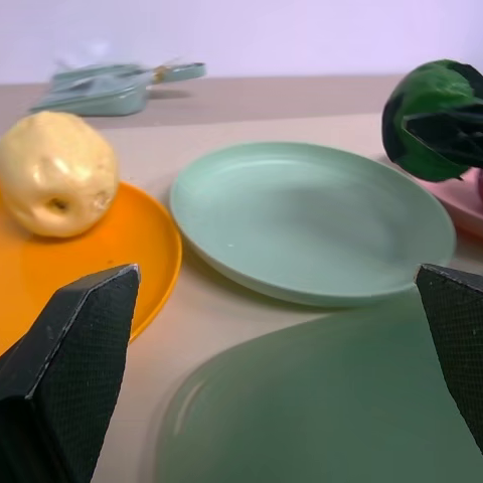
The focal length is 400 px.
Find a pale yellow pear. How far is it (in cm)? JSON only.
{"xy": [55, 165], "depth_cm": 22.2}
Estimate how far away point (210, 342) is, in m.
0.197
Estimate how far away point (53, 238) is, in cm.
25.3
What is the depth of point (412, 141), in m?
0.213
